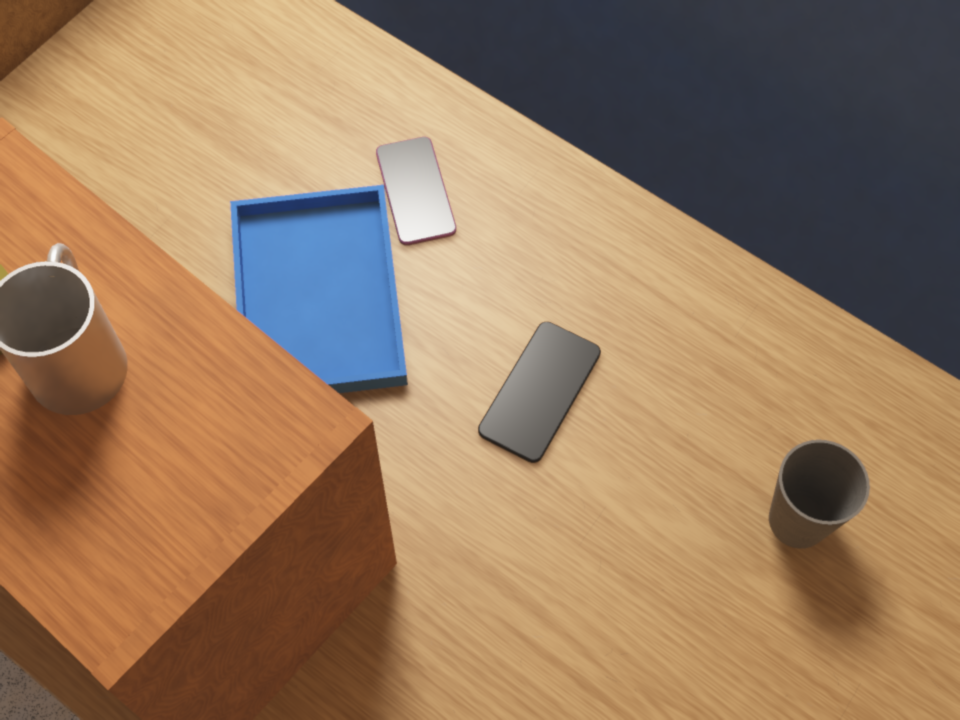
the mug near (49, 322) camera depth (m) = 1.03
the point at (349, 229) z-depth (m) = 1.52
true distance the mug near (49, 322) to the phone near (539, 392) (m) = 0.57
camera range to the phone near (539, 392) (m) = 1.42
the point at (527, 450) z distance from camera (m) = 1.39
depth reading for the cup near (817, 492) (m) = 1.36
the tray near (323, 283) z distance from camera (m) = 1.49
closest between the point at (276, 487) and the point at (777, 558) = point at (276, 487)
